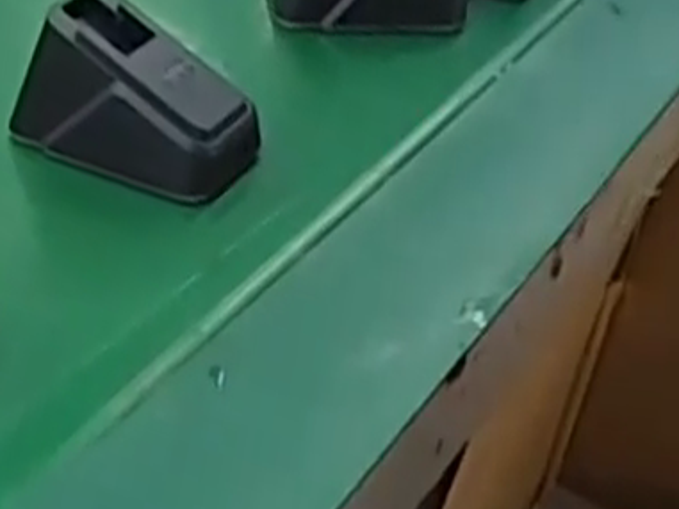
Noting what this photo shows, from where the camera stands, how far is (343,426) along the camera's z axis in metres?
0.297

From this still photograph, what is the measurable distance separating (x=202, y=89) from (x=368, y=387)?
0.111m

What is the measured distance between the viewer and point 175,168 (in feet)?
1.197

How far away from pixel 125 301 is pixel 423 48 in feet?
0.601

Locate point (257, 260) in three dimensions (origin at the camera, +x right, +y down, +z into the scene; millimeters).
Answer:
(-22, 2, 348)

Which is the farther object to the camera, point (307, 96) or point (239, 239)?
point (307, 96)

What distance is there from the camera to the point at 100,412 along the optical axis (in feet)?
0.966

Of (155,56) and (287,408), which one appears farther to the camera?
(155,56)

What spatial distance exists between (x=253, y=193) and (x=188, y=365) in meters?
0.089

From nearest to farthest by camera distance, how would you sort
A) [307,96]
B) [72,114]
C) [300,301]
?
[300,301], [72,114], [307,96]

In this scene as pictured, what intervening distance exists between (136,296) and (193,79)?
7.6 cm

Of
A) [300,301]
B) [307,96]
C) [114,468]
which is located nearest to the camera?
[114,468]

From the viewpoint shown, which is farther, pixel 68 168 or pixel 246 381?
pixel 68 168

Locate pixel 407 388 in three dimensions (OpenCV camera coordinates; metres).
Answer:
(0.016, 0.032, 0.309)

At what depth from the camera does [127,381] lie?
302 millimetres

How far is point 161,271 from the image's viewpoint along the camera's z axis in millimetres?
336

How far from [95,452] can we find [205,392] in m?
0.030

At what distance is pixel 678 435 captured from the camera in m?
0.915

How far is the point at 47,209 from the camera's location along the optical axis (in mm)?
365

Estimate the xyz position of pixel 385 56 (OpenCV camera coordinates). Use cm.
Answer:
(1.7, -7.1, 46.4)

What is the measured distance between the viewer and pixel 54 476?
279 millimetres

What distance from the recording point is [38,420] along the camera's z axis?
0.292 meters

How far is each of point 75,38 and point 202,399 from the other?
12.4 cm
